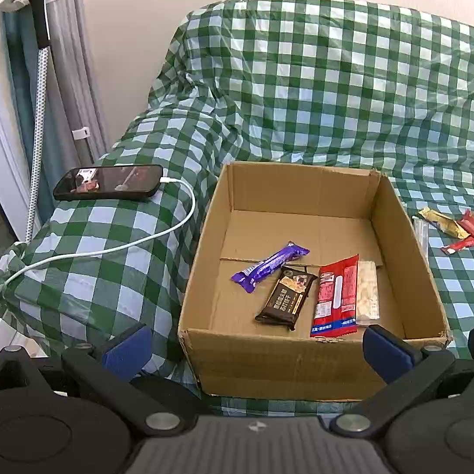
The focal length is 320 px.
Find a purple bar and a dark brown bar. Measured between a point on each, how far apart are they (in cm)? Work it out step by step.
Purple bar: pixel (269, 266), depth: about 45.7 cm
Dark brown bar: pixel (287, 297), depth: about 41.8 cm
Offset in the image plane: about 4.5 cm
Depth offset = 45.7 - 41.8 = 3.9 cm
Total distance = sqrt(offset in the image plane^2 + depth offset^2) = sqrt(4.5^2 + 3.9^2) = 6.0 cm
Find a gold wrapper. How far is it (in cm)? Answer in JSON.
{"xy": [441, 222], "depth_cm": 58.6}
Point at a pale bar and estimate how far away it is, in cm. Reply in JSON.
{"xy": [369, 291], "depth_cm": 41.2}
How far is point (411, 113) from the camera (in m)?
0.69
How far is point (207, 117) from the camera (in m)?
0.65
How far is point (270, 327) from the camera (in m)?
0.40
